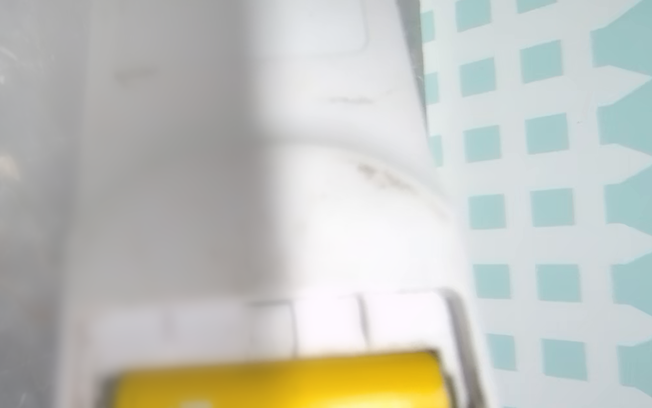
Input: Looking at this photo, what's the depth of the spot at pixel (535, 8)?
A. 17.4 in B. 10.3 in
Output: A. 17.4 in
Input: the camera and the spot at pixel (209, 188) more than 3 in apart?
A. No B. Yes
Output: A. No
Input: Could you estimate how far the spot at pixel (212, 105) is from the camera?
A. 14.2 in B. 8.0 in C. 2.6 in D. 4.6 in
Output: C. 2.6 in
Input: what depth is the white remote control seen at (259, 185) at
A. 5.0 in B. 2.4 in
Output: B. 2.4 in
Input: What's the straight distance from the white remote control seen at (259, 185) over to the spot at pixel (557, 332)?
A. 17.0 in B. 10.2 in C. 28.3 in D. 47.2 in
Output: A. 17.0 in
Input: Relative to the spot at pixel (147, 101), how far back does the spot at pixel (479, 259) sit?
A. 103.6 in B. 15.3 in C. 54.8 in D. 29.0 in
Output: B. 15.3 in
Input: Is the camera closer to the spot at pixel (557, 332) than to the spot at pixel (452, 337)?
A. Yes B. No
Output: B. No
